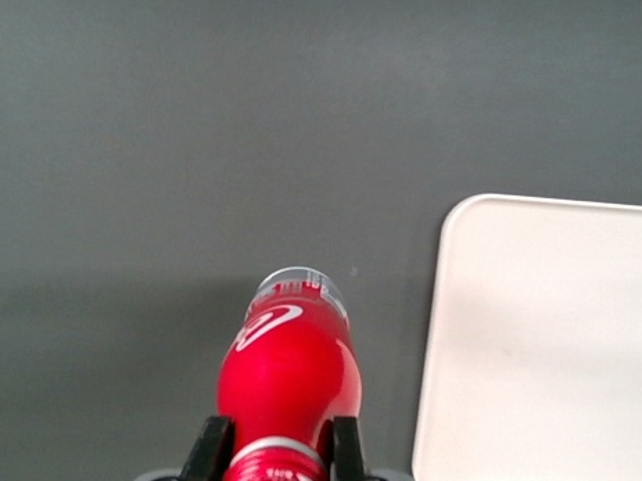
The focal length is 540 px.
i need the depth for the bottle
Use cm. It may not be in the frame, in which case answer "n/a".
15.8 centimeters
distance camera the spot at (499, 477)
Use cm.
46.1 centimeters
What is the depth value of the tray located at (594, 347)? Use cm. It may not be in the frame, in which case answer "n/a".
45.0 centimeters
